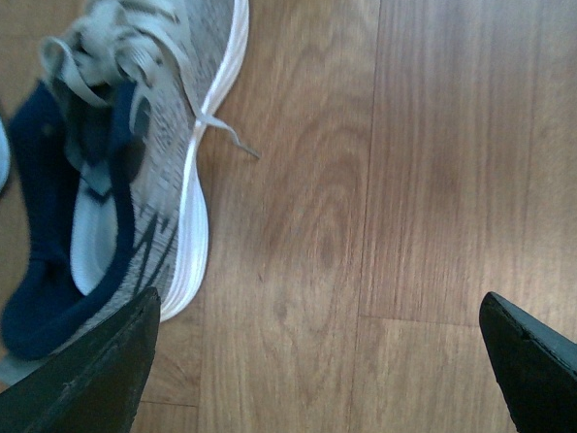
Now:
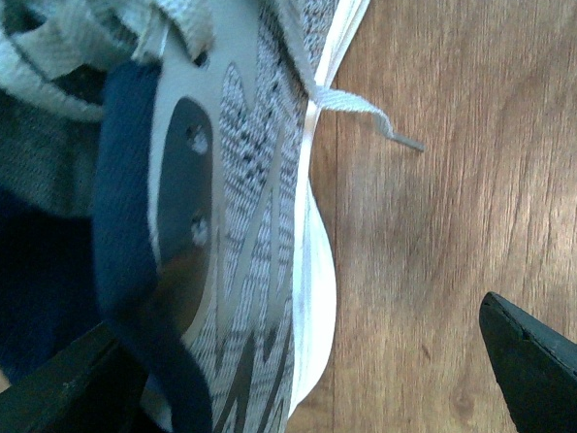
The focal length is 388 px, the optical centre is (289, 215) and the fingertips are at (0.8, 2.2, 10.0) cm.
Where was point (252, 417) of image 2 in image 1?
[152, 261]
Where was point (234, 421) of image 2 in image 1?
[143, 254]
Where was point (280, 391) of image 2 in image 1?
[168, 258]
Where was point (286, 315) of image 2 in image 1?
[175, 217]
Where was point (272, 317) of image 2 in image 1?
[167, 212]
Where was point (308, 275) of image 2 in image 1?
[190, 212]
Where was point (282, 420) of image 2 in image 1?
[167, 281]
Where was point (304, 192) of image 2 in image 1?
[190, 163]
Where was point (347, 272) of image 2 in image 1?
[216, 228]
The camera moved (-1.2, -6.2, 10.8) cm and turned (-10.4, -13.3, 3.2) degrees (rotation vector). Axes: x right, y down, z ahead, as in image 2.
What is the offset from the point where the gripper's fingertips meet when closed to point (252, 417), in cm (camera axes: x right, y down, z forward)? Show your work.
Match in image 1: (152, 261)
Lens distortion: small
With the camera's turn undone = (152, 261) rotated by (10.4, 13.3, -3.2) degrees = (249, 194)
Parallax in y = 194 - 417 = -223 px
Pixels from centre = 194 - 215 = -21 px
Depth = (focal length * move down - pixels from centre * move ahead) / parallax = (388 * (-6.2) - (-21) * 10.8) / (-223) = (-2405.6 - (-226.8)) / (-223) = -2178.8 / (-223) = 9.8 cm
Right of the camera = (x - centre x) * depth / focal length = (252 - 289) * 9.8 / 388 = -0.9 cm
Down from the camera = (y - centre y) * depth / focal length = (417 - 215) * 9.8 / 388 = 5.1 cm
Offset = (right, down, depth) - fingertips = (-0.9, 5.1, 9.8) - (0.8, 2.2, 10.0) = (-1.7, 2.9, -0.2) cm
Between the fingers? no
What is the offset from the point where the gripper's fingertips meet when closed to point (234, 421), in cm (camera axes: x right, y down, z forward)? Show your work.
Match in image 1: (143, 254)
Lens distortion: small
With the camera's turn undone = (143, 254) rotated by (10.4, 13.3, -3.2) degrees = (240, 188)
Parallax in y = 188 - 421 = -233 px
Pixels from centre = 188 - 215 = -27 px
Depth = (focal length * move down - pixels from centre * move ahead) / parallax = (388 * (-6.2) - (-27) * 10.8) / (-233) = (-2405.6 - (-291.6)) / (-233) = -2114 / (-233) = 9.1 cm
Right of the camera = (x - centre x) * depth / focal length = (234 - 289) * 9.1 / 388 = -1.3 cm
Down from the camera = (y - centre y) * depth / focal length = (421 - 215) * 9.1 / 388 = 4.8 cm
Offset = (right, down, depth) - fingertips = (-1.3, 4.8, 9.1) - (0.8, 2.2, 10.0) = (-2.1, 2.6, -0.9) cm
Between the fingers? no
